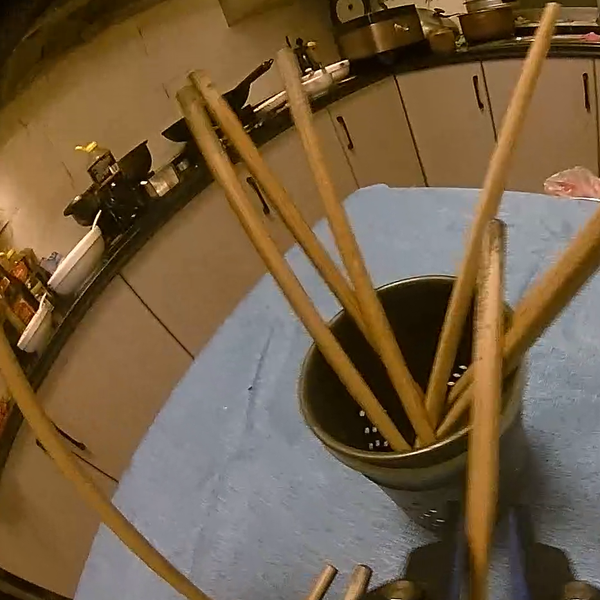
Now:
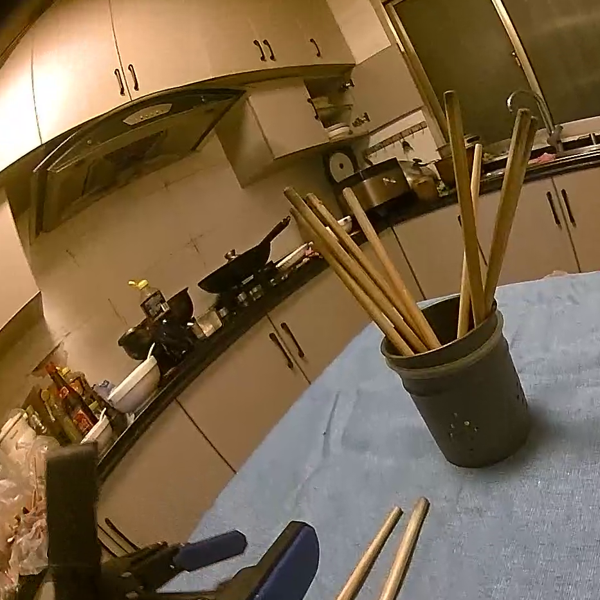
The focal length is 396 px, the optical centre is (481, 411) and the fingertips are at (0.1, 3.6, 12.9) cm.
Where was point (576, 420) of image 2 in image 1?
[589, 493]
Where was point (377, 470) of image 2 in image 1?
[307, 485]
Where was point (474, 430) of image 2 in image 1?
[442, 515]
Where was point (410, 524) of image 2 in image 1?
out of view
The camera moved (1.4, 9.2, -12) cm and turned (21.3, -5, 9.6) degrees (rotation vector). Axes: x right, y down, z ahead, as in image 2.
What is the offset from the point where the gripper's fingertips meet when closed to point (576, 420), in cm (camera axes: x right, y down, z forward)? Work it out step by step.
Match in image 1: (589, 493)
Lens distortion: small
Corrected for the turn = (589, 493) rotated by (-21.3, 5, -9.6) degrees = (677, 645)
Disparity in y = 645 - 420 = 225 px
Pixels from centre = 645 - 411 = 234 px
Depth = (focal length * move down - pixels from centre * move ahead) / disparity = (396 * 9.2 - 234 * (-12)) / 225 = (3643.2 - (-2808)) / 225 = 6451.2 / 225 = 28.7 cm
Right of the camera = (x - centre x) * depth / focal length = (576 - 481) * 28.7 / 396 = 6.9 cm
Down from the camera = (y - centre y) * depth / focal length = (420 - 411) * 28.7 / 396 = 0.7 cm
Offset = (right, down, depth) - fingertips = (6.9, 0.7, 28.7) - (0.1, 3.6, 12.9) = (6.8, -2.9, 15.8) cm
Between the fingers? no
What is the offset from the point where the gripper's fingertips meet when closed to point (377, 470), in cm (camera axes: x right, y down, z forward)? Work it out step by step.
Match in image 1: (307, 485)
Lens distortion: large, but it has little effect on this depth
Corrected for the turn = (307, 485) rotated by (-21.3, 5, -9.6) degrees = (351, 682)
Disparity in y = 682 - 470 = 212 px
Pixels from centre = 682 - 411 = 271 px
Depth = (focal length * move down - pixels from centre * move ahead) / disparity = (396 * 9.2 - 271 * (-12)) / 212 = (3643.2 - (-3252)) / 212 = 6895.2 / 212 = 32.5 cm
Right of the camera ≈ -8.9 cm
Down from the camera ≈ 5.0 cm
Offset = (right, down, depth) - fingertips = (-8.9, 5.0, 32.5) - (0.1, 3.6, 12.9) = (-9.0, 1.4, 19.6) cm
Between the fingers? no
